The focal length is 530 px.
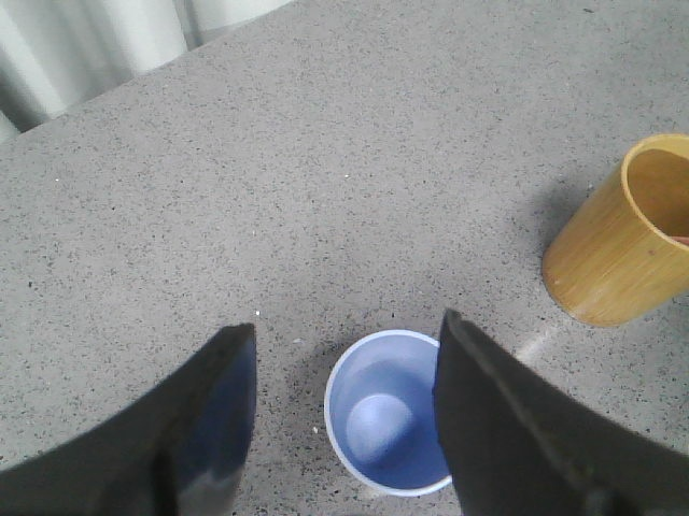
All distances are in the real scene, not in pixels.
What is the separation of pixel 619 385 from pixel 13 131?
529 mm

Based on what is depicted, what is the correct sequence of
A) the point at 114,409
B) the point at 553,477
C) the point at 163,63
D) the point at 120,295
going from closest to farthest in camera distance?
1. the point at 553,477
2. the point at 114,409
3. the point at 120,295
4. the point at 163,63

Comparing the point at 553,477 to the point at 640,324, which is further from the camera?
the point at 640,324

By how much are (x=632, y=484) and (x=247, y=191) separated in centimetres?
39.8

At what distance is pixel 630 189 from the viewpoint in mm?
353

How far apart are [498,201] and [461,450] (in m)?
0.361

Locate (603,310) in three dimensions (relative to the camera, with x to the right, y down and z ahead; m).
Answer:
(0.178, 0.052, 0.367)

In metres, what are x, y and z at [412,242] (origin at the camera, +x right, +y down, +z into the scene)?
(0.054, 0.007, 0.422)

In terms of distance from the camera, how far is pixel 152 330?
383mm

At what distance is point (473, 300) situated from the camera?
40.1cm

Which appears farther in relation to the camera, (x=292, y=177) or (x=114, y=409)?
(x=292, y=177)

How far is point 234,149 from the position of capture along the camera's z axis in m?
0.455

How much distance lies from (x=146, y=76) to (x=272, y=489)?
14.45 inches

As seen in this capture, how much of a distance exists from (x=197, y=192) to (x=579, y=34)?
40.4 cm

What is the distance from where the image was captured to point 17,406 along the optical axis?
35.6 centimetres

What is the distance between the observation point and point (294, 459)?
347 millimetres

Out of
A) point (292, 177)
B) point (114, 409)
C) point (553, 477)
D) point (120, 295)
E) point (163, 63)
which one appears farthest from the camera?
point (163, 63)

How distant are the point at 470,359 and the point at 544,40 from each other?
0.509 metres

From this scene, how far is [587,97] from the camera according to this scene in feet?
1.625

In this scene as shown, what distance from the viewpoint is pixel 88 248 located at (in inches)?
16.11

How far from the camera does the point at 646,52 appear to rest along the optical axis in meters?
0.524

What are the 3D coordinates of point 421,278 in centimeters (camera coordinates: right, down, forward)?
(5.9, 3.5, 40.8)

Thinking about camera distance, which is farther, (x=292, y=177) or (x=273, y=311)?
(x=292, y=177)
